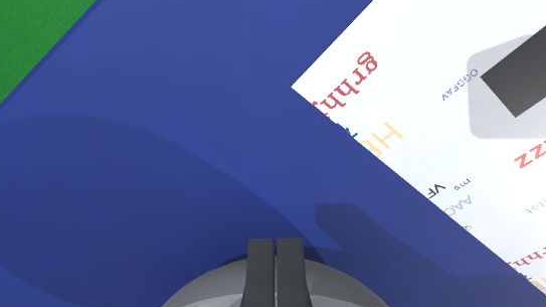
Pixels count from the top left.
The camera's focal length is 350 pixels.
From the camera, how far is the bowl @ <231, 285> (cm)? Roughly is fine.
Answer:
About 16 centimeters from the camera.
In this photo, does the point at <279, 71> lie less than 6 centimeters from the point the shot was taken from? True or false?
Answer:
false
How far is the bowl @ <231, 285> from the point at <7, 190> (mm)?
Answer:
Around 132 millimeters, point to point.
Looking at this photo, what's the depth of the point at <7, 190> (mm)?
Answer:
Its depth is about 188 millimeters.
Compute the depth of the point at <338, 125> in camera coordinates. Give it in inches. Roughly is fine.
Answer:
The camera is 6 inches from the point at <338, 125>.
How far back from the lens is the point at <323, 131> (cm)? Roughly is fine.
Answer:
It's about 16 centimeters away.
